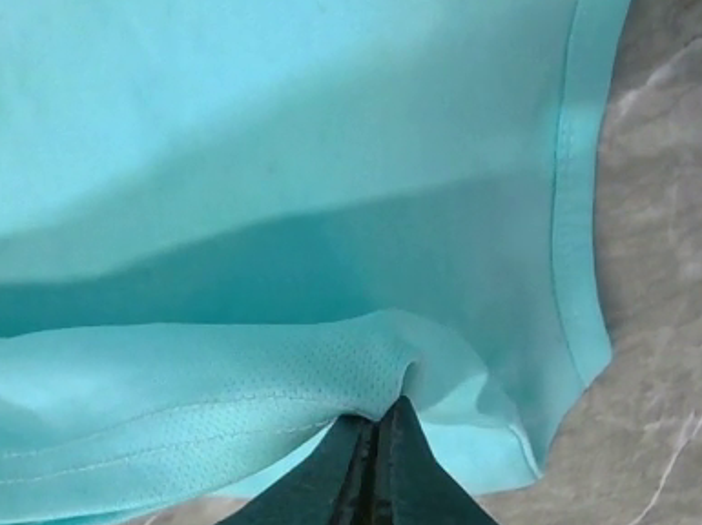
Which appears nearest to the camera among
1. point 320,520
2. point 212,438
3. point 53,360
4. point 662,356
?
point 320,520

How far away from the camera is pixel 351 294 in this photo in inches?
9.86

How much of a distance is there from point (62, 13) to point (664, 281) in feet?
0.692

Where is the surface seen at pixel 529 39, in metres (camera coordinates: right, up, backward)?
(0.054, 0.066, -0.216)

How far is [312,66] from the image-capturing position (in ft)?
0.727

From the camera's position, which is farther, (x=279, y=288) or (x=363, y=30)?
(x=279, y=288)

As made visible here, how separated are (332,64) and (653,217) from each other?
118mm

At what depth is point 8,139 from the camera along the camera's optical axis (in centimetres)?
23.3

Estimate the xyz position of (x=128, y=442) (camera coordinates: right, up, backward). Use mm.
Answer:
(-61, -50, -198)

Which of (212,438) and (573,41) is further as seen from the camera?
(573,41)

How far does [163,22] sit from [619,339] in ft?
0.611

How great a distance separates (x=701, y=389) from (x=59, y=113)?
0.810ft

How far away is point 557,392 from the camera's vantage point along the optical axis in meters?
0.268

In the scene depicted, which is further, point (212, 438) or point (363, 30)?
point (363, 30)

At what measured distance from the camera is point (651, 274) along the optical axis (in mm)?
247

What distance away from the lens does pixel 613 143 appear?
0.748 feet

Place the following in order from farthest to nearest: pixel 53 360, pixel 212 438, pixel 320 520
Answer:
pixel 53 360, pixel 212 438, pixel 320 520

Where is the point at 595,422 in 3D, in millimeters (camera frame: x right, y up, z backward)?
(97, -63, -274)

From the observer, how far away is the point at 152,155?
0.234 metres

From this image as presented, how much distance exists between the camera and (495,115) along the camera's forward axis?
8.89 inches

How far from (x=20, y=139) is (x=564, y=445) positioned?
0.733 ft

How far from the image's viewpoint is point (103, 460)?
0.202m

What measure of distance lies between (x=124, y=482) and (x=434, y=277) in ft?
0.387
